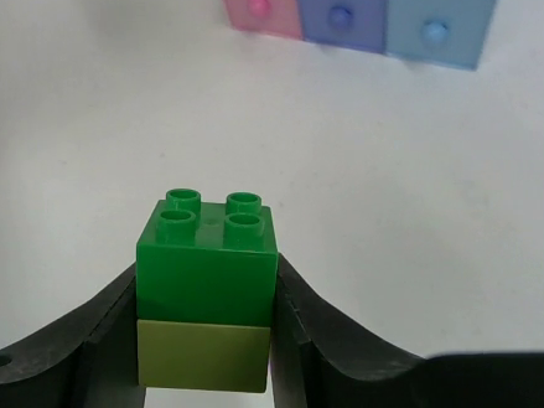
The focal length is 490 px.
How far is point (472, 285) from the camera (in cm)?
31.4
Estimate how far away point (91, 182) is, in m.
0.43
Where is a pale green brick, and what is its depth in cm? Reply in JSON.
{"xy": [205, 354], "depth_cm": 11.7}
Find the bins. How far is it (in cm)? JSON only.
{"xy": [337, 21], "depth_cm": 39.5}
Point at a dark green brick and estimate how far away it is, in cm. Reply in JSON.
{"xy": [208, 261], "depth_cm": 11.0}
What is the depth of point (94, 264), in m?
0.39
